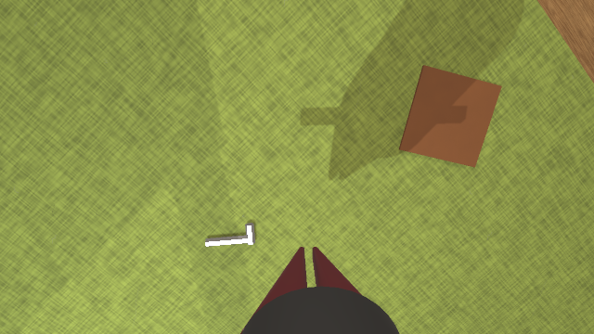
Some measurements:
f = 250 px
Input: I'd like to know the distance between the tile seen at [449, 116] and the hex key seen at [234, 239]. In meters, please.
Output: About 0.238 m, straight-line.
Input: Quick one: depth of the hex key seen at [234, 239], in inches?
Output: I'd estimate 9.3 in.
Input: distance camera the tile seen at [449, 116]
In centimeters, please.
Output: It's 23.5 cm away.
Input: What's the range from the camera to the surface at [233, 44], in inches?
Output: It's roughly 8.5 in from the lens.
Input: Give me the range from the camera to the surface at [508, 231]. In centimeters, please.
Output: Looks like 25.9 cm.
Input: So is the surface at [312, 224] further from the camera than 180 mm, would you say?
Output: Yes.
